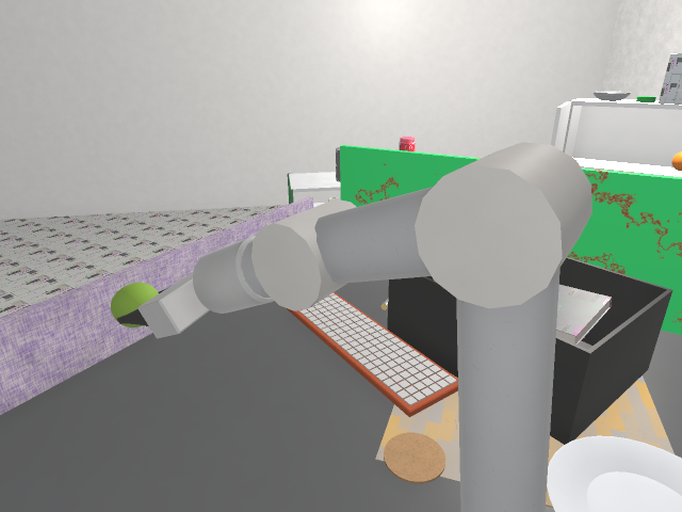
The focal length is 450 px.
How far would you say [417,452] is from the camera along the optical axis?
673mm

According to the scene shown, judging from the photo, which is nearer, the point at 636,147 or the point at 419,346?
the point at 419,346

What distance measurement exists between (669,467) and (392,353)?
0.45 m

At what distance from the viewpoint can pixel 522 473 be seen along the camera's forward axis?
30.1 cm

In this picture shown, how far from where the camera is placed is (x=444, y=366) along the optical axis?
2.815 feet

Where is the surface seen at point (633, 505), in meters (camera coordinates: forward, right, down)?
(0.590, 0.383, 0.326)

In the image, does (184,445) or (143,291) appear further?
(184,445)

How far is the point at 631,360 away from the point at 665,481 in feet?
0.65

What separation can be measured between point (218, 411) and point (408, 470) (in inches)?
13.06

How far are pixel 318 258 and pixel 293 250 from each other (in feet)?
0.08

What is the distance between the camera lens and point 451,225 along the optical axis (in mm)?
250

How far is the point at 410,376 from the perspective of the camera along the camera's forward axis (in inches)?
32.29

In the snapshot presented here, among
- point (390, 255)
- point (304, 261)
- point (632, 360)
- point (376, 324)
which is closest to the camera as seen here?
point (390, 255)

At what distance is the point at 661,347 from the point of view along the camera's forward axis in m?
0.92

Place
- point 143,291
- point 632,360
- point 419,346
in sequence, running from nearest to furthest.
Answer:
point 143,291 → point 632,360 → point 419,346

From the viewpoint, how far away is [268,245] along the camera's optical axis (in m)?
0.39

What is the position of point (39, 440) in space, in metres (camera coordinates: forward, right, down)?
(0.713, -0.477, 0.291)

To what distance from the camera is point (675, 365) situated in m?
0.87

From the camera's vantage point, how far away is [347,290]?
1169 millimetres

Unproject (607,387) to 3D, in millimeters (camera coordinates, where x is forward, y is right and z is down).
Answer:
(723, 429, 211)

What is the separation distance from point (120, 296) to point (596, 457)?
0.70 metres

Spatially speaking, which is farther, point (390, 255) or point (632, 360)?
point (632, 360)

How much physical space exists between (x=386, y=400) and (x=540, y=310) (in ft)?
1.87
